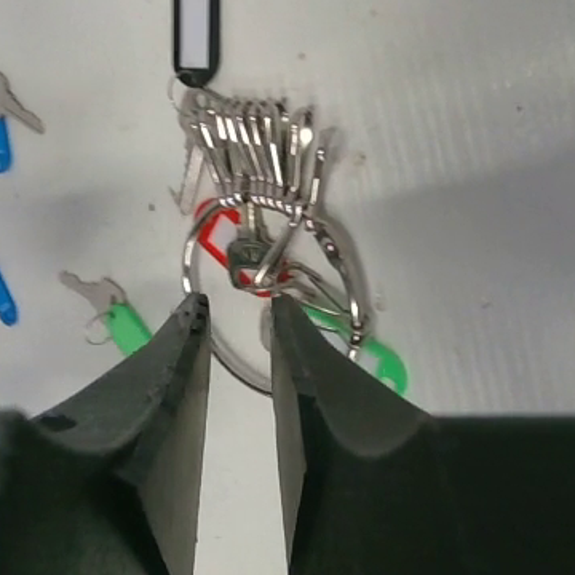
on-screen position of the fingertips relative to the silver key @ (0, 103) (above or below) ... below
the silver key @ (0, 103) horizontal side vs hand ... left
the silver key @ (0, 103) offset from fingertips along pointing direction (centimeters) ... 18.0
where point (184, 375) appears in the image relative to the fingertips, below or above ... below
